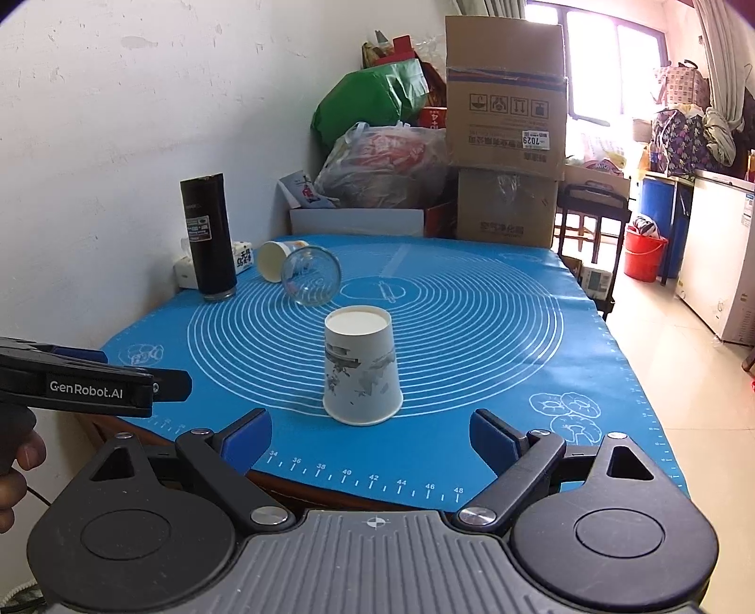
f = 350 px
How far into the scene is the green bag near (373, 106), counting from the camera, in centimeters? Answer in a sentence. Measured from the camera, the green bag near (373, 106) is 82.6 centimeters away.
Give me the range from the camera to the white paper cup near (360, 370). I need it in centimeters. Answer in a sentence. Looking through the camera, the white paper cup near (360, 370) is about 25.7 centimeters away.
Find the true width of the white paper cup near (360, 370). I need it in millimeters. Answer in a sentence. The true width of the white paper cup near (360, 370) is 56 millimeters.
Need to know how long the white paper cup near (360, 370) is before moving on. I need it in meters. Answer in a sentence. The object referred to as the white paper cup near (360, 370) is roughly 0.096 meters long.
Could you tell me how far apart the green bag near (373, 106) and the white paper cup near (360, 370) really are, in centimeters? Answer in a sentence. Measured in 3D, the distance from the green bag near (373, 106) to the white paper cup near (360, 370) is 85.9 centimeters.
